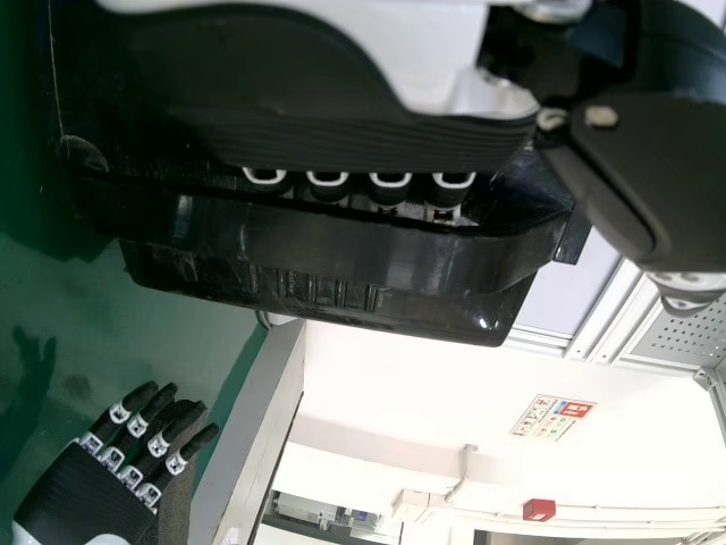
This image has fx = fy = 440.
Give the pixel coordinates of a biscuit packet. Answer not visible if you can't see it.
not visible
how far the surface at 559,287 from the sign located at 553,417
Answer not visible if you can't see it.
40.8cm
